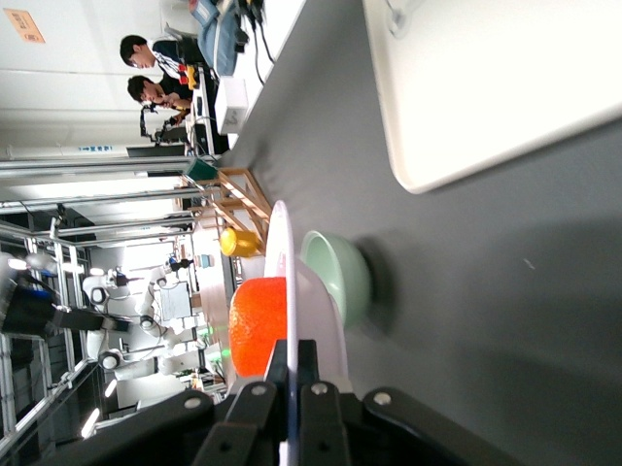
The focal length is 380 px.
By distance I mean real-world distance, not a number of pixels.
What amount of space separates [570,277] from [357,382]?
38.2 cm

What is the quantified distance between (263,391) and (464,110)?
26.8 centimetres

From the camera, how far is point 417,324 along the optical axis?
392 millimetres

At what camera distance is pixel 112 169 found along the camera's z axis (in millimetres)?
1249

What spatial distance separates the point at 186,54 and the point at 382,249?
1136 millimetres

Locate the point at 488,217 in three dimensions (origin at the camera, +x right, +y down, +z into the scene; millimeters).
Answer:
(135, -13, 290)

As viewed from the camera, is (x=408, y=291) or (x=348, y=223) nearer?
(x=408, y=291)

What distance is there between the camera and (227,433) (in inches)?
3.62

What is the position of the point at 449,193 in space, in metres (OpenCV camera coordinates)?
(0.118, -0.035, 0.328)

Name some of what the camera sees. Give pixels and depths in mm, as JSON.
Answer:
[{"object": "orange", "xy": [258, 325], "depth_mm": 208}]

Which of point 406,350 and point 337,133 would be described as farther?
point 337,133

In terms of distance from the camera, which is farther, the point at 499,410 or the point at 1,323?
the point at 1,323

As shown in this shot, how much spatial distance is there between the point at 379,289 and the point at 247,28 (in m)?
0.792

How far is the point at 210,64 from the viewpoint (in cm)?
115.8

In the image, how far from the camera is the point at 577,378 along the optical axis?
0.237 m

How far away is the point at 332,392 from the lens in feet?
0.386

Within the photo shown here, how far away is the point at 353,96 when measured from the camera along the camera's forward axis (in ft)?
1.527

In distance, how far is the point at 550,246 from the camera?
0.803ft
